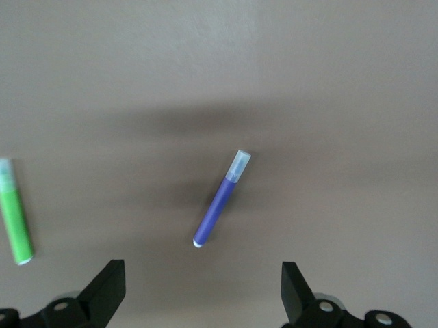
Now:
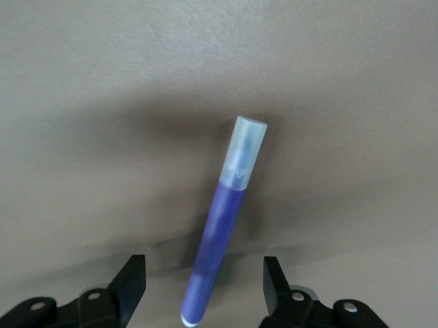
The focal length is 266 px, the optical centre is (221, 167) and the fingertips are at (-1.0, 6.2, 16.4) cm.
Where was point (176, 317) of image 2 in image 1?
[188, 241]
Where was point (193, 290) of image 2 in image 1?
[204, 225]
